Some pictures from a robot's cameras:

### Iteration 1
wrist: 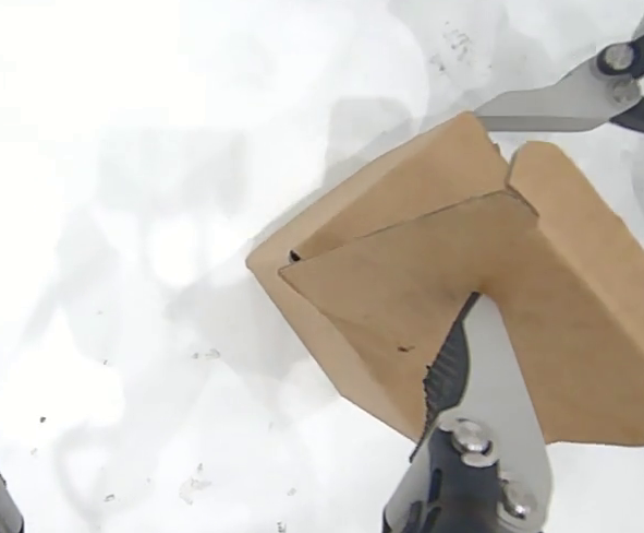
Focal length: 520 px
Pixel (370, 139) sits 0.264 m from the camera.
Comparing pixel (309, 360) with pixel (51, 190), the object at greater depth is pixel (309, 360).
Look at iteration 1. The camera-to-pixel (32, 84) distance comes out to 0.211 m.
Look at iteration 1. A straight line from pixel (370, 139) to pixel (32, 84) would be 0.160 m long.

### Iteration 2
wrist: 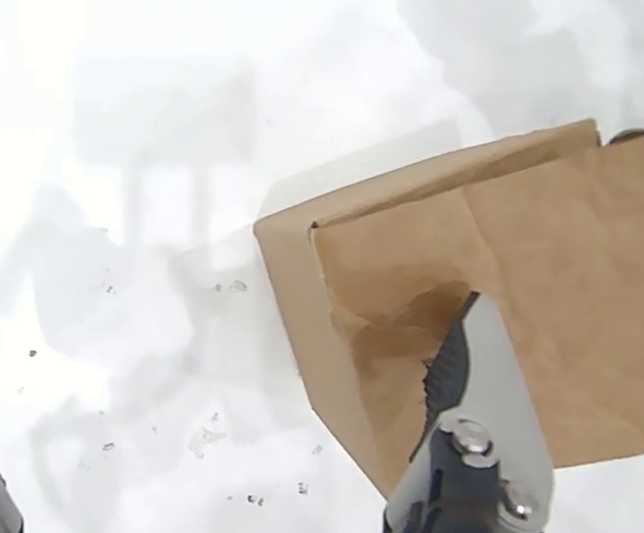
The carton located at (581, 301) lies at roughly 0.135 m from the camera.

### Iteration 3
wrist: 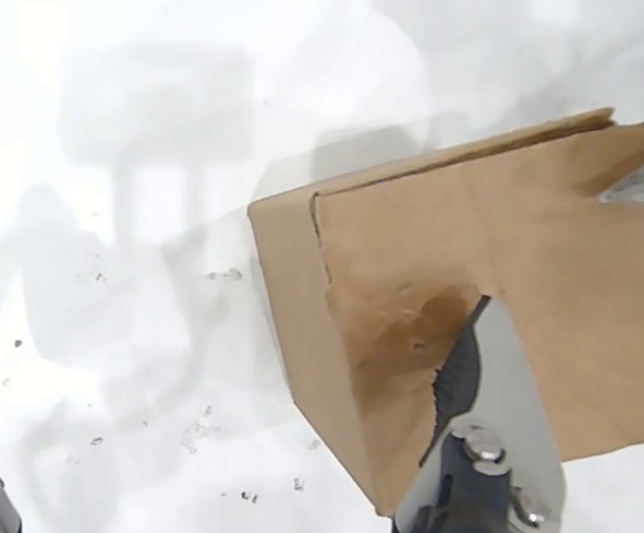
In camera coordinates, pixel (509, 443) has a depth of 0.094 m.
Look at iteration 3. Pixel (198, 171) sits 0.186 m from the camera.

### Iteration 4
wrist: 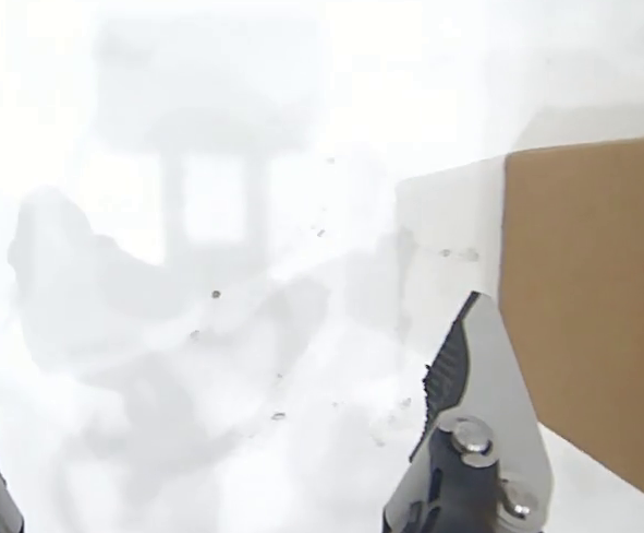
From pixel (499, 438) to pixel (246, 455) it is 0.109 m.
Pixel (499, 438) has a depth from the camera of 0.091 m.
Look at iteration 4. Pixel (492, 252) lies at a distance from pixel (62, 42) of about 0.150 m.
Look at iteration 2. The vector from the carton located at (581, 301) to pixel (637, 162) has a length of 0.032 m.
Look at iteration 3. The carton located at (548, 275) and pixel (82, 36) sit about 0.158 m from each other.
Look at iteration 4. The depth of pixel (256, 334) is 0.172 m.
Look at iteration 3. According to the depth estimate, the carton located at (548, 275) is 0.134 m from the camera.
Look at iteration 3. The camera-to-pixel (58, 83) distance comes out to 0.165 m.
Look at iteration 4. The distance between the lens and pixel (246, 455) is 0.178 m.
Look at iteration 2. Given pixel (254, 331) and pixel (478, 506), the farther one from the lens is pixel (254, 331).
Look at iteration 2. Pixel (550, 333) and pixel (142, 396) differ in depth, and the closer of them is pixel (550, 333).
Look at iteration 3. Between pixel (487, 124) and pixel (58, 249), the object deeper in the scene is pixel (487, 124).
